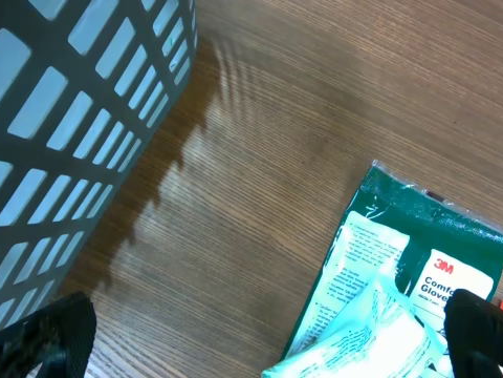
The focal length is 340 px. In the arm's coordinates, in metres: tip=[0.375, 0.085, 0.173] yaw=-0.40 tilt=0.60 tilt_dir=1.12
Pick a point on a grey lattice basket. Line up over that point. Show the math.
Grey lattice basket: pixel (63, 72)
Where the gripper would land: (262, 262)
Gap right in the picture: about -0.074 m
Gap up in the picture: about 0.077 m
Picture right, in the arm's axes = (cos(yaw), sin(yaw)) = (cos(-0.40), sin(-0.40)) = (0.921, -0.389)
Picture up, in the arm's axes = (-sin(yaw), cos(yaw)) = (0.389, 0.921)
Move = gap right * picture right + gap up * picture up = -0.074 * (0.921, -0.389) + 0.077 * (0.389, 0.921) = (-0.038, 0.100) m
Target = tip + move = (0.375, 0.085) + (-0.038, 0.100) = (0.337, 0.185) m
Distance to move = sqrt((-0.038)^2 + 0.100^2) = 0.107 m
Already lined up (within 0.02 m)? 0.107 >= 0.02, so no
